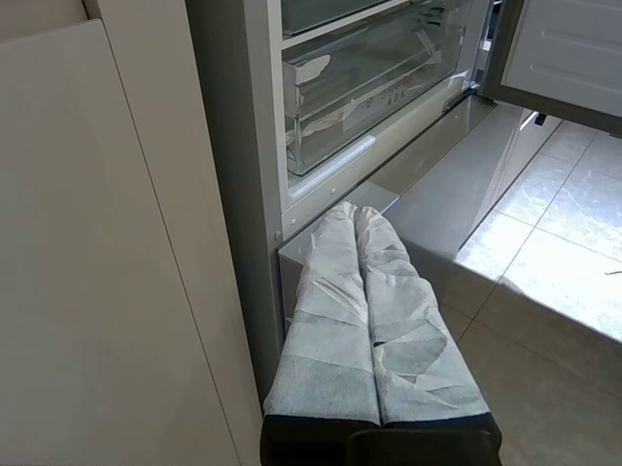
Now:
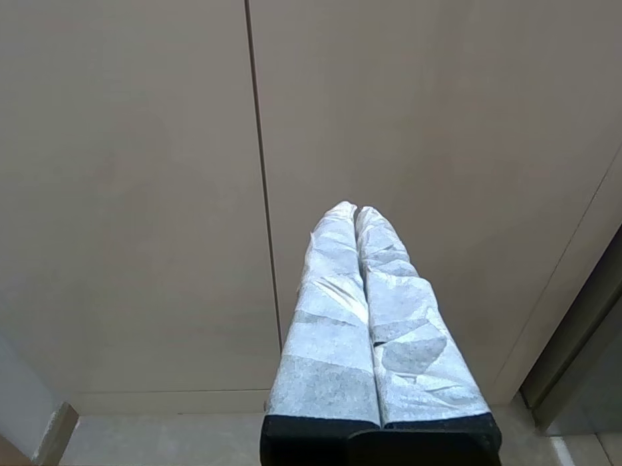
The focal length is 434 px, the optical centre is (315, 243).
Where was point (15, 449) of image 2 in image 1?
out of view
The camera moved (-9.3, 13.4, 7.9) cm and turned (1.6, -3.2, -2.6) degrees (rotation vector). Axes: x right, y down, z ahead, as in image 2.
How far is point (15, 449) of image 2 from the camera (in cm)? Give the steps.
In image 1: out of view, so can't triangulate
Estimated depth ~ 83.5 cm
